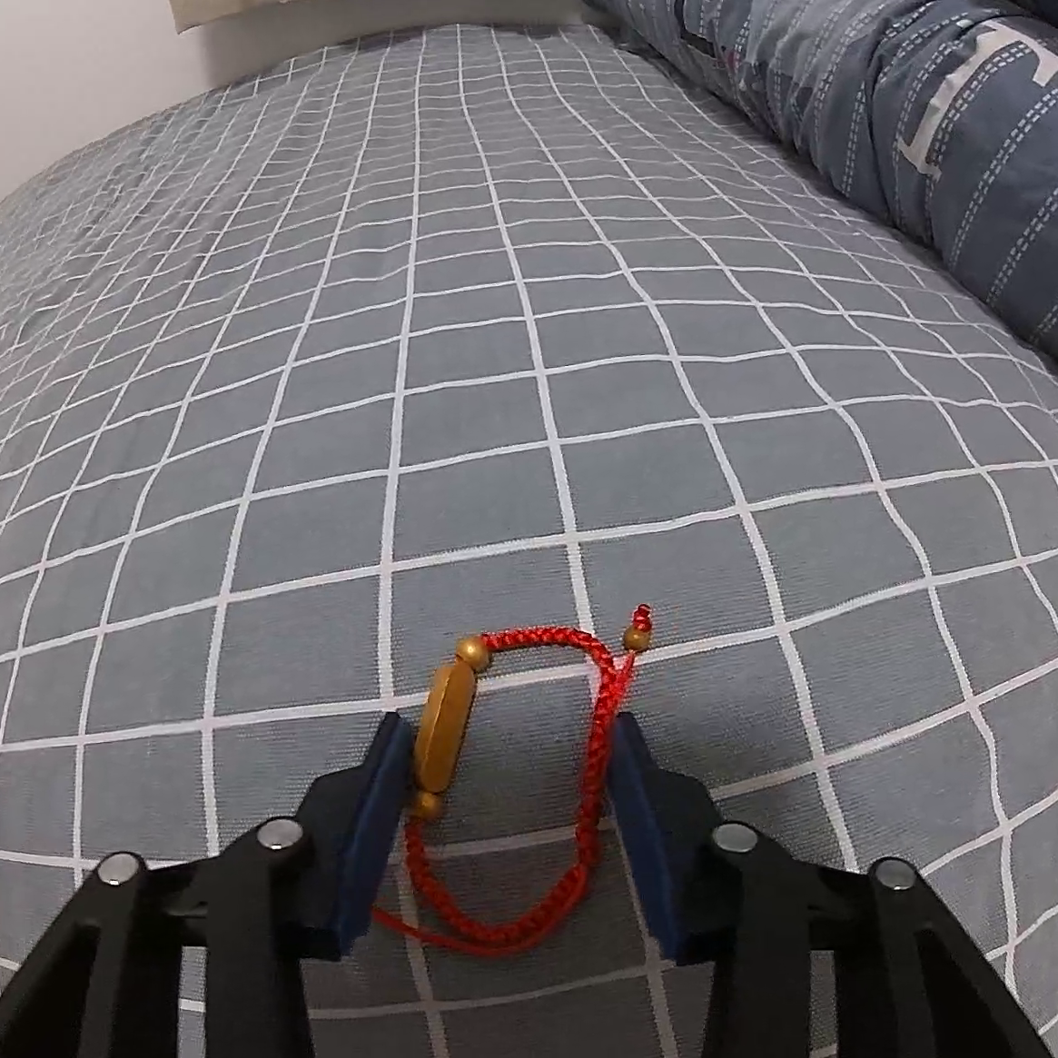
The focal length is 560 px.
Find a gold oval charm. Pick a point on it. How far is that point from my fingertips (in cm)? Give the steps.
Where the fingertips would meet: pixel (519, 745), depth ≈ 12.9 cm
Gold oval charm: pixel (443, 727), depth ≈ 11.8 cm
Forward = object depth − fingertip depth = 11.8 − 12.9 = -1.1 cm
Right of the fingertips ≈ -1.6 cm
Down from the fingertips ≈ -0.7 cm
Straight-line distance = √(forward² + right² + down²) = √((-1.1)² + (-1.6)² + (-0.7)²) = 2.1 cm
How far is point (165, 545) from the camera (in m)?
0.159
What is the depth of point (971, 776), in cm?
10.2
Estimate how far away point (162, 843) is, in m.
0.112
